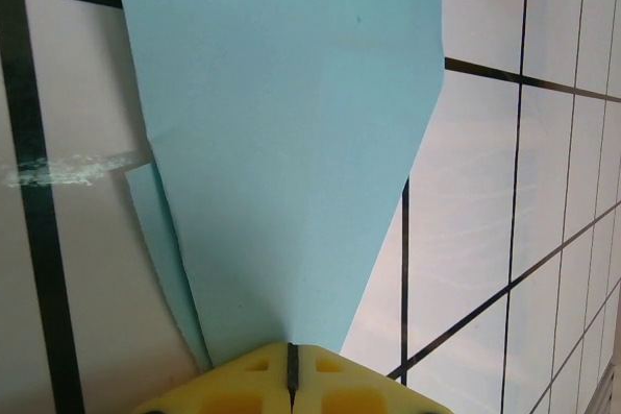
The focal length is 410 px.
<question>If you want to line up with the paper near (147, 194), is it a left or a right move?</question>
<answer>Should be left.</answer>
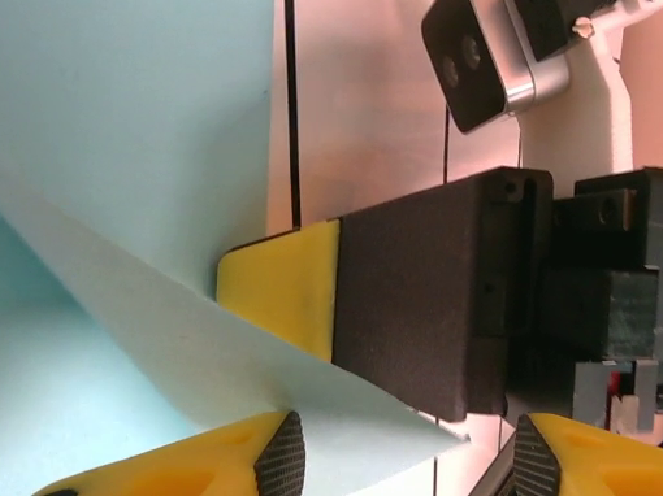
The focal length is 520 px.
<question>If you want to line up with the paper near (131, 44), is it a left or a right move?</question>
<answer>Should be left.</answer>
